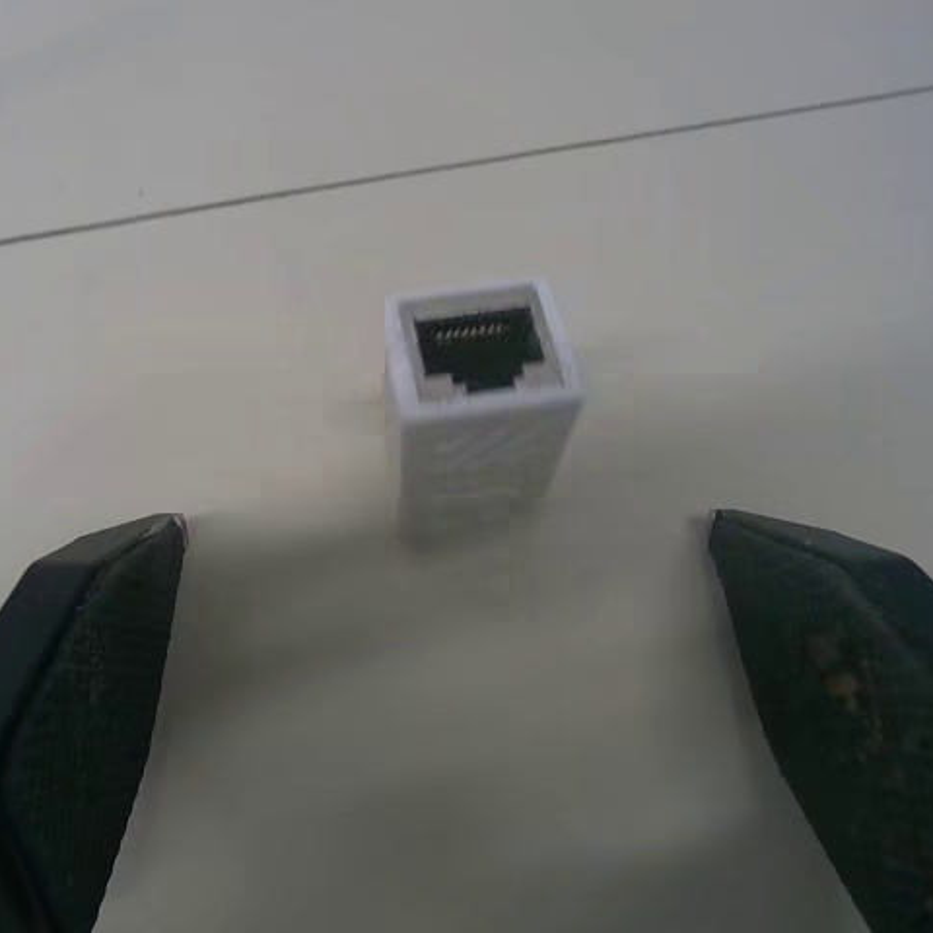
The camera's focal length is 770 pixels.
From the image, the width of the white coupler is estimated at 21 millimetres.
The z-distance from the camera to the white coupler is 83 millimetres.
